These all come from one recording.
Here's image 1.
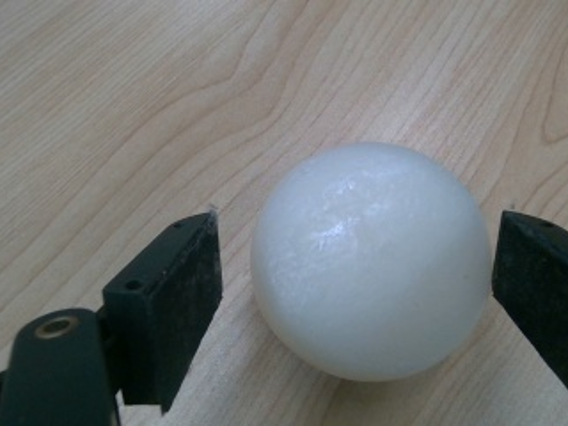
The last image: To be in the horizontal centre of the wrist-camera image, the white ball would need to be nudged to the left.
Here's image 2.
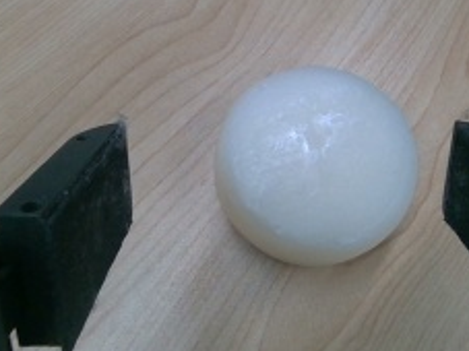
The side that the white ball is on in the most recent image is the right.
